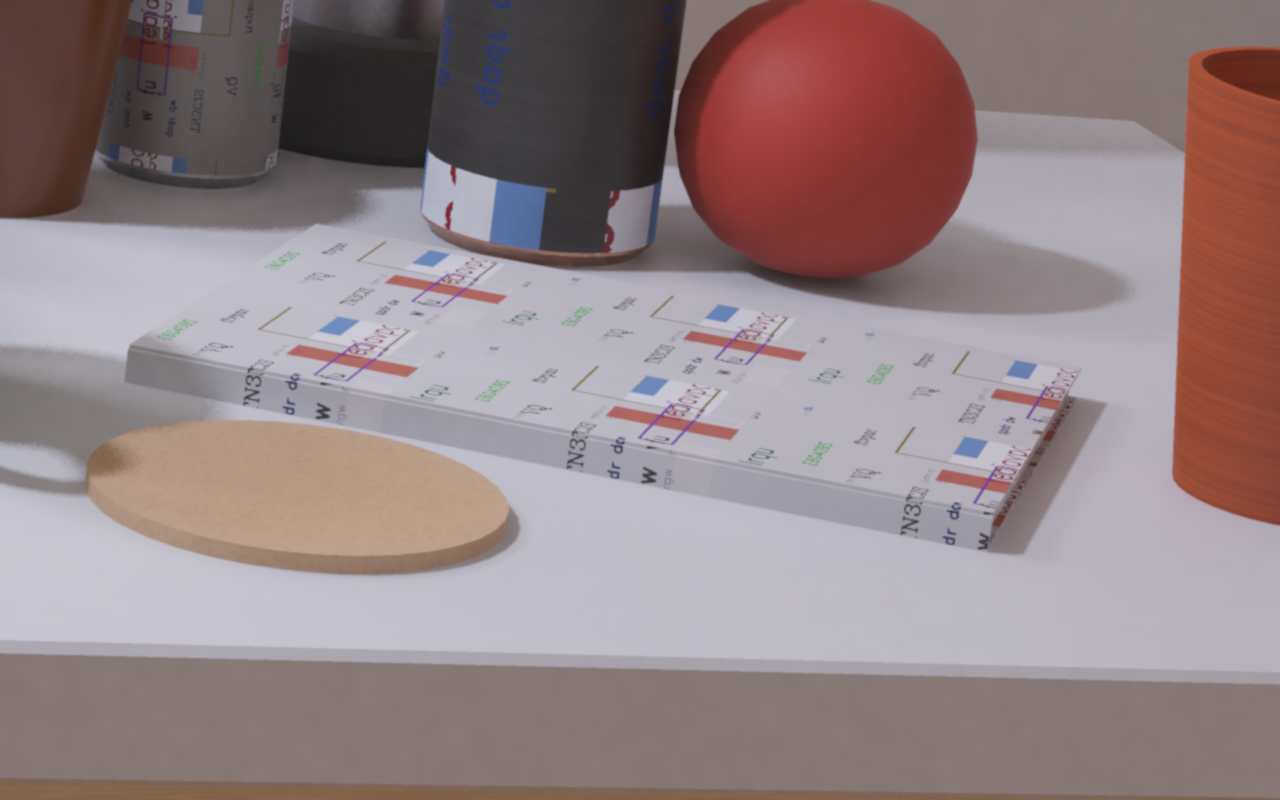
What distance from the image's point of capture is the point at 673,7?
1144 mm

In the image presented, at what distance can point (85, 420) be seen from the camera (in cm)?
96.0

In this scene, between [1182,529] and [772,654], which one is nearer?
[772,654]

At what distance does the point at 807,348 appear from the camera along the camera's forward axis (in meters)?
1.066

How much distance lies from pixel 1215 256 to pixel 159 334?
0.251m

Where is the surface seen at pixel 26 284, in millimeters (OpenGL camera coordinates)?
(-155, 29, -1064)

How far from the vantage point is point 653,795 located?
330.2cm

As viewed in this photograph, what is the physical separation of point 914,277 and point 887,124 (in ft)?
0.230

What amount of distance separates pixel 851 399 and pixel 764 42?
154 mm

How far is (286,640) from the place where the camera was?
0.837 metres

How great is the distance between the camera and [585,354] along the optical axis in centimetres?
103.4

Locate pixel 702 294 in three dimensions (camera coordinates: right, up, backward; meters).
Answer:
(0.017, 0.029, -1.141)

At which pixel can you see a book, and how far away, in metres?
(622, 382), 1.014 metres

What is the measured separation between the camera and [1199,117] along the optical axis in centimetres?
99.2

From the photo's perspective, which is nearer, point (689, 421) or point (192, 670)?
point (192, 670)

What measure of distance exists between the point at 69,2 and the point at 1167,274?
13.28 inches

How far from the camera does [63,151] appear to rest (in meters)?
1.126

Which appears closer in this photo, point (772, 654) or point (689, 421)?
point (772, 654)
